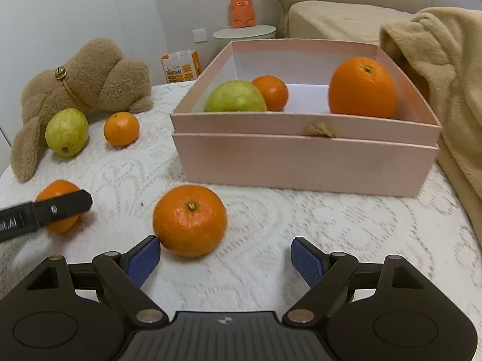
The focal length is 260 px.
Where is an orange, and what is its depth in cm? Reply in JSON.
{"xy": [188, 222], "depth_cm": 14.6}
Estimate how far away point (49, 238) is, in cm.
19.5
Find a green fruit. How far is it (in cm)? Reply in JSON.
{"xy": [66, 133], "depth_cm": 26.2}
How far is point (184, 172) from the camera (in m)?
0.21
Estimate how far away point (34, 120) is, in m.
0.27
